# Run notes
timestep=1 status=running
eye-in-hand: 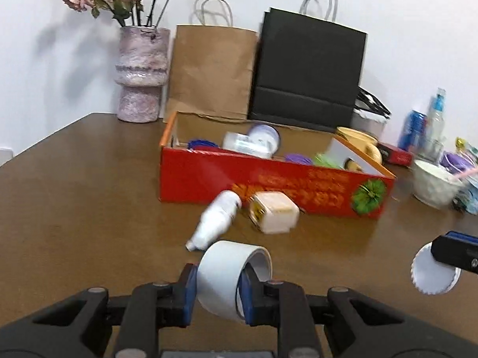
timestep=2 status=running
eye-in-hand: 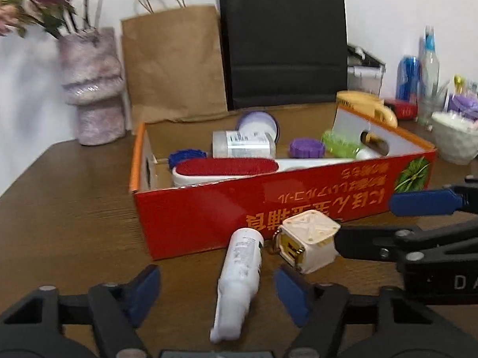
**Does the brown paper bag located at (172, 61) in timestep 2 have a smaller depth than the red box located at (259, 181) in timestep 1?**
no

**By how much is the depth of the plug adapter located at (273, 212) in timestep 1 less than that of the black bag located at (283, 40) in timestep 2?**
19.2 centimeters

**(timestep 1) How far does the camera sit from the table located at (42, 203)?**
around 31.8 centimeters

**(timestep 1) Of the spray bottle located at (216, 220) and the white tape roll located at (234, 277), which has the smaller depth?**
the white tape roll

